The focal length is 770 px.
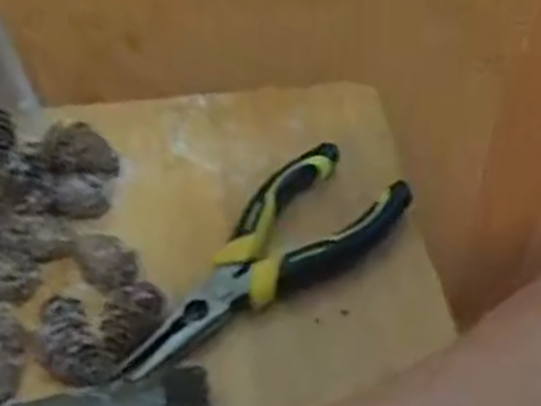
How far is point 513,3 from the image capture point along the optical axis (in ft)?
1.66

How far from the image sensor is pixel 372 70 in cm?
55.1

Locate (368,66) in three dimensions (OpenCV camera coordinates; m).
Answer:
(0.070, -0.098, 0.548)

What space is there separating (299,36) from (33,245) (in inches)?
10.23

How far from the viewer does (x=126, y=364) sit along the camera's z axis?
1.042 feet

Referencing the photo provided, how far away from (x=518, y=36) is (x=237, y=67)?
0.642 feet

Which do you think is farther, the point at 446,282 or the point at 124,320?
the point at 446,282

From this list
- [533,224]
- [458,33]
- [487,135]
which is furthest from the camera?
[533,224]

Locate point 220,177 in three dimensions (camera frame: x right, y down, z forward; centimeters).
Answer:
(-2.6, -1.3, 40.2)

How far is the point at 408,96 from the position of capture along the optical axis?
0.56 m

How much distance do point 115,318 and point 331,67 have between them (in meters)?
0.29

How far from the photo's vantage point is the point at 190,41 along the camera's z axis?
51.8 cm

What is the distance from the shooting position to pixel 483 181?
2.068ft

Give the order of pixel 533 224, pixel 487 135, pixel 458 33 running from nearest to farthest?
pixel 458 33 < pixel 487 135 < pixel 533 224

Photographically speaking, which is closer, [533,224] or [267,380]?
[267,380]

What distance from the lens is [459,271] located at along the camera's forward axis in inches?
27.02

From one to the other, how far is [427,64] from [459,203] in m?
0.15

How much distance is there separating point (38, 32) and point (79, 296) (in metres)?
0.20

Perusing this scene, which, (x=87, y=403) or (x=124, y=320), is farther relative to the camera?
(x=124, y=320)

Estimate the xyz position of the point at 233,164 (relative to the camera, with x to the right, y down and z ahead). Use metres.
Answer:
(-0.020, -0.021, 0.413)

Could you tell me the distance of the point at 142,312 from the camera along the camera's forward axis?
326mm

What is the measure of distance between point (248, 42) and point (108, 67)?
0.10 meters

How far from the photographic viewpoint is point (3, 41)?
15.08 inches
